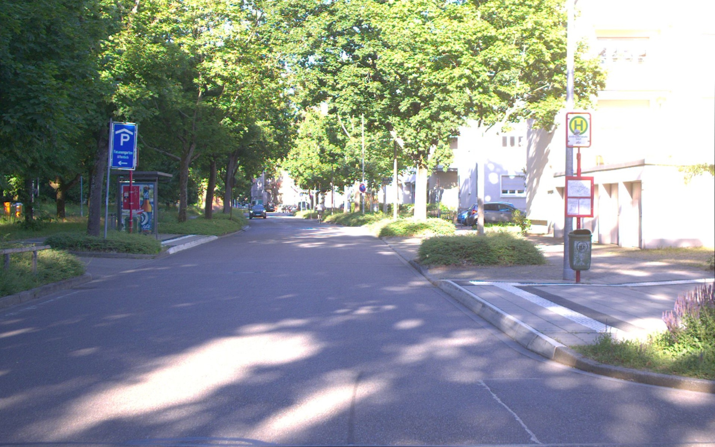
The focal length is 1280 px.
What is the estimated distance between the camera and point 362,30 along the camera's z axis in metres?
50.3

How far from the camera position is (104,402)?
9.63 meters

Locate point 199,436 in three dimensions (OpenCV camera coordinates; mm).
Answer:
(-1006, 1392, 8230)

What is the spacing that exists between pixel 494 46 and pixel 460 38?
2.35 m

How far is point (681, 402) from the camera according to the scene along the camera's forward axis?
9.77 m

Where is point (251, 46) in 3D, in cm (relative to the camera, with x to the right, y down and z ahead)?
(-486, -807, 6002)

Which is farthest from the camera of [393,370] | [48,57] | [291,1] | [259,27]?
[259,27]

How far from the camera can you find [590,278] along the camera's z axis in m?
22.9

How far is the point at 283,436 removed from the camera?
27.3ft

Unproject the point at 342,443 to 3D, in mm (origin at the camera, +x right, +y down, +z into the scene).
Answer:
(-81, 1423, 8125)

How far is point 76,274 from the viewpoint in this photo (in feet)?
80.7

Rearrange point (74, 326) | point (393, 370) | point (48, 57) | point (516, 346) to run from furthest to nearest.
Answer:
point (48, 57)
point (74, 326)
point (516, 346)
point (393, 370)

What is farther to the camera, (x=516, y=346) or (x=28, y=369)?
(x=516, y=346)

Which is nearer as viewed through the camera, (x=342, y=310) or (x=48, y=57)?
(x=342, y=310)

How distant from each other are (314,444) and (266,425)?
0.64m

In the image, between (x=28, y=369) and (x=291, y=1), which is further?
(x=291, y=1)

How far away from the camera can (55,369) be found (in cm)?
1148

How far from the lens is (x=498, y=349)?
43.2ft

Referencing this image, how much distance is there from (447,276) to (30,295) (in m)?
8.93

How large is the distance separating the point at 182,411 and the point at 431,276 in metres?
17.7

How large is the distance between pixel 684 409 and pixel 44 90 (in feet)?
55.6

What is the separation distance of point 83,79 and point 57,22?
4.70ft

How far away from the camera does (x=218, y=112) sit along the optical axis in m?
59.3
